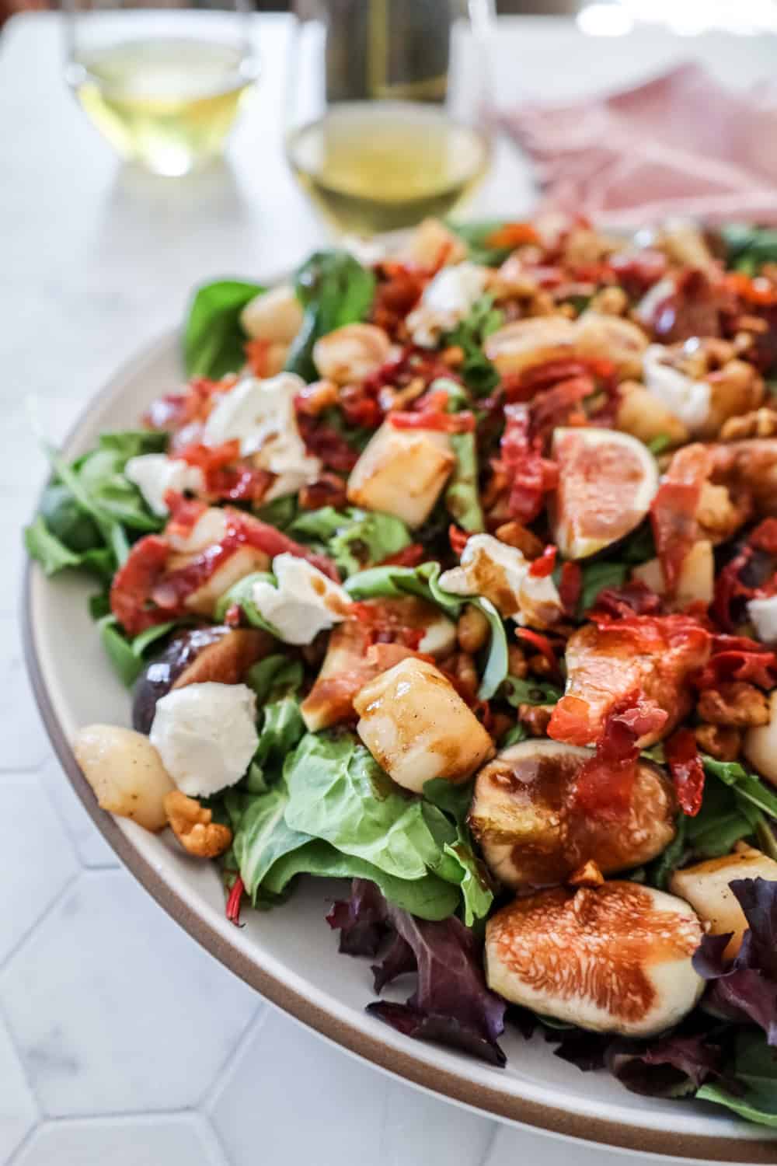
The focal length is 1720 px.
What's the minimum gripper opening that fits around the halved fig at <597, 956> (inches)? 1.2 inches
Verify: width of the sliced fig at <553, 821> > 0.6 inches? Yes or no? Yes
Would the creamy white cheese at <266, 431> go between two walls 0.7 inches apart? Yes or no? No
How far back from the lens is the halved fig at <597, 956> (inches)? 14.3 inches
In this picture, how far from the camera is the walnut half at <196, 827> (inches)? 15.5 inches
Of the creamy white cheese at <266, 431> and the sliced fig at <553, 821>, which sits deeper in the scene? The creamy white cheese
